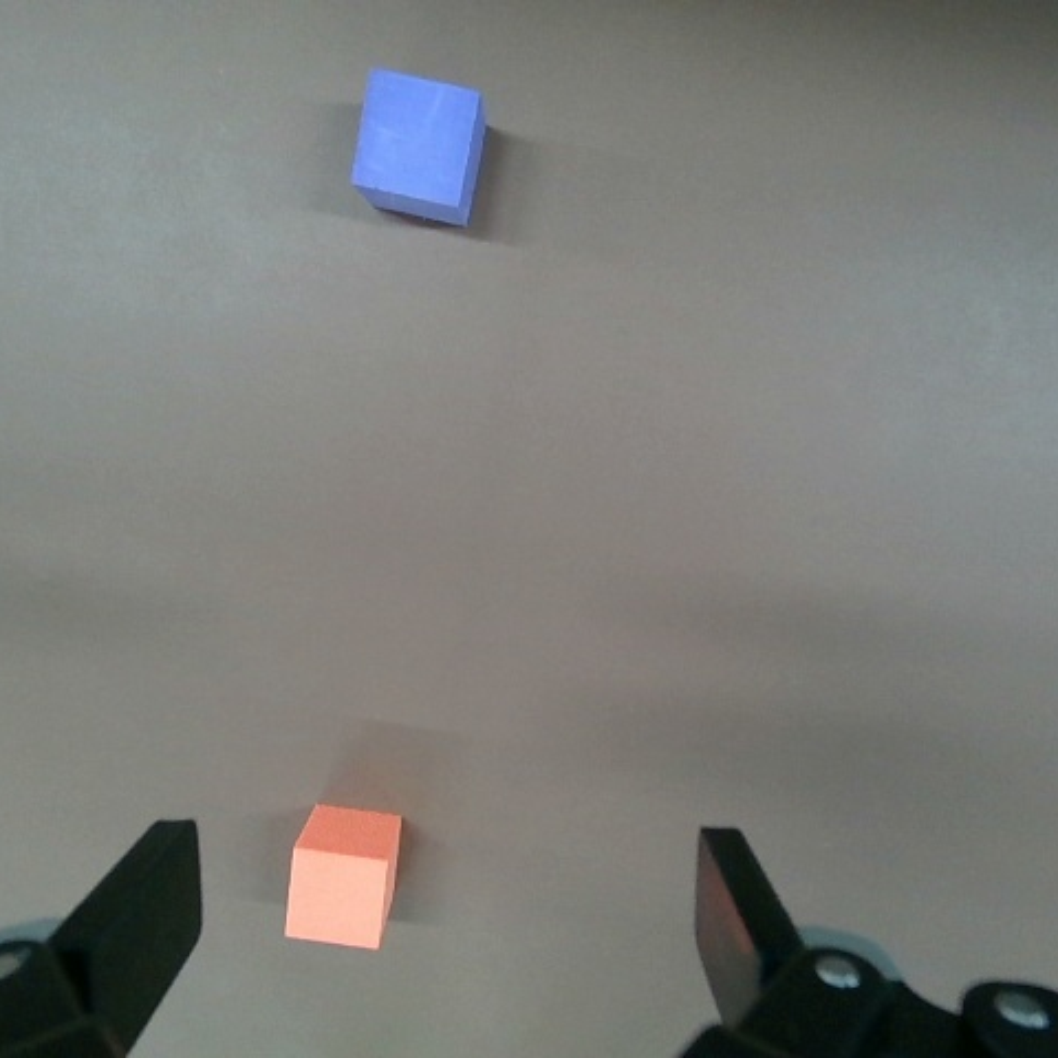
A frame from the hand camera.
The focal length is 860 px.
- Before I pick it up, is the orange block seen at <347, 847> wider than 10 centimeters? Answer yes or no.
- no
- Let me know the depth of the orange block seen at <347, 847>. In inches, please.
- 21.2 inches
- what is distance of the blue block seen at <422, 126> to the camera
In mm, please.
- 449 millimeters
